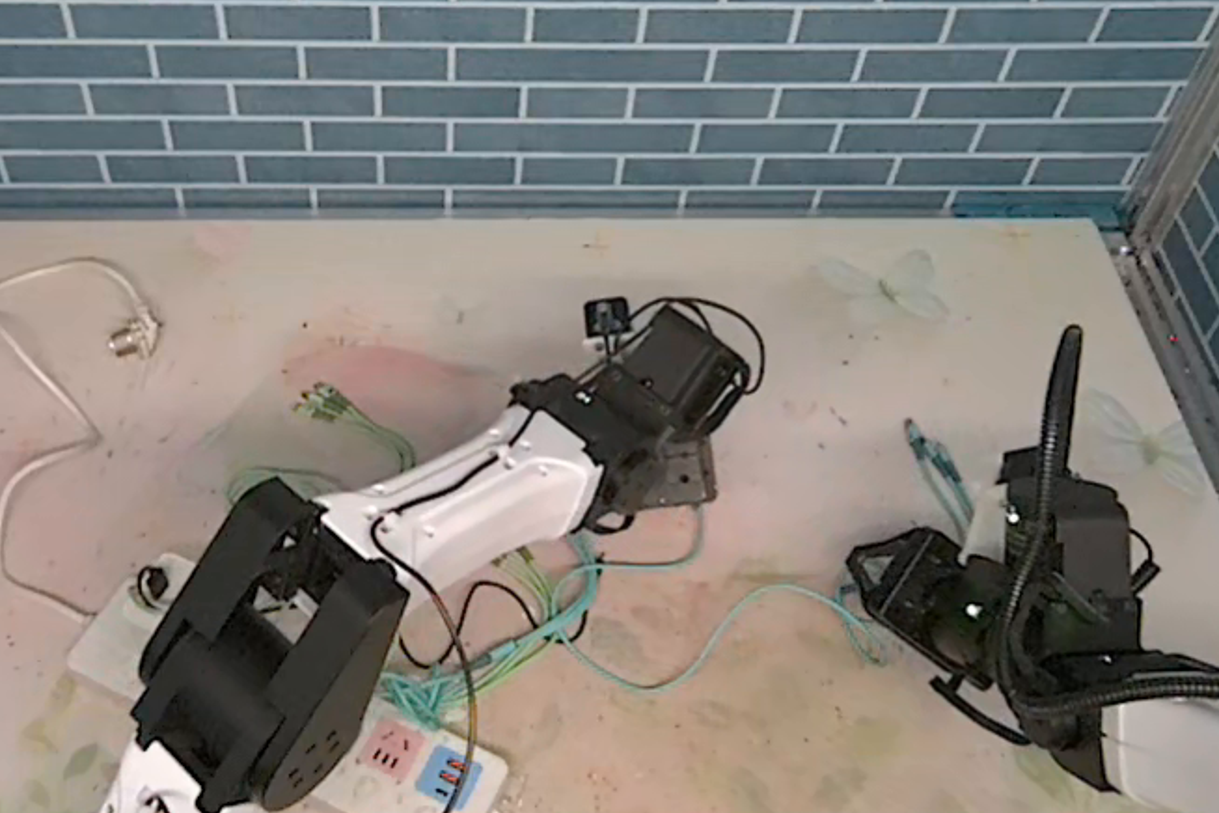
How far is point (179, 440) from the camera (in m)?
1.089
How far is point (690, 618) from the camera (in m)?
0.989
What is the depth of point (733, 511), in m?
1.038
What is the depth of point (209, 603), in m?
0.635
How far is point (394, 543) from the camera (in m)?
0.637
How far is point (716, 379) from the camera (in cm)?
84.2
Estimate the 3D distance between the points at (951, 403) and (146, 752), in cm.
74.8
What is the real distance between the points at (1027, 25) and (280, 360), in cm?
67.0
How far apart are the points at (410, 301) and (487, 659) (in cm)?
34.6
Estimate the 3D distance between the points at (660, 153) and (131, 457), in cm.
53.2
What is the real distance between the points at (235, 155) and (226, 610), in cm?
67.2
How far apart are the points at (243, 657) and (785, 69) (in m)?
0.746
